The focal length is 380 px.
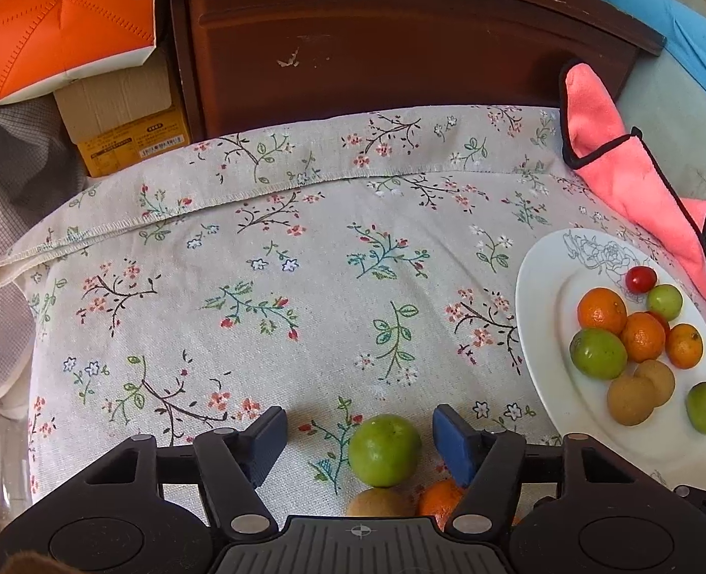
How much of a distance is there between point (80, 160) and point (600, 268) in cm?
54.1

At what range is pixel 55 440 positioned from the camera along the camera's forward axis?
0.144 metres

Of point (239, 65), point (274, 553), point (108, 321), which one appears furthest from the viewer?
point (239, 65)

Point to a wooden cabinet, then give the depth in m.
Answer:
(388, 48), 0.245 m

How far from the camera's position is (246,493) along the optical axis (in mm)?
68

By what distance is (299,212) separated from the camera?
0.828 ft

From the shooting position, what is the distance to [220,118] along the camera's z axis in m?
0.254

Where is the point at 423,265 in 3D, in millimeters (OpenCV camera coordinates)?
(42, -13, 226)

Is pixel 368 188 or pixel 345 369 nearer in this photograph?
pixel 345 369

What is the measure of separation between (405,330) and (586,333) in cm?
10.2

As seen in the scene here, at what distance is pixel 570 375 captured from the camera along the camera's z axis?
0.180m

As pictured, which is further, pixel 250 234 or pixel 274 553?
pixel 250 234

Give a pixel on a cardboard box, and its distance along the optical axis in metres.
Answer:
(124,119), 0.320 metres

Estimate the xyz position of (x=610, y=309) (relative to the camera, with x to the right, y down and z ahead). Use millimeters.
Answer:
(149, 10, 184)

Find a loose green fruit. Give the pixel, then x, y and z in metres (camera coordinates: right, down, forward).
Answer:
(385, 449), at (0.012, 0.062, 0.135)

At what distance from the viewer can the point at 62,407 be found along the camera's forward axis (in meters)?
0.155

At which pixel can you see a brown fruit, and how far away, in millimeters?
(380, 502), 127 millimeters

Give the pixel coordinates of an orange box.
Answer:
[68,28]

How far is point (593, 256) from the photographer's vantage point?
24.0 cm

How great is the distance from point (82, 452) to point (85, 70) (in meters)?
0.308

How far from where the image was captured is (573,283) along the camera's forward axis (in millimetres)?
224

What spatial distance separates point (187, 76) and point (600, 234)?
1.081 ft
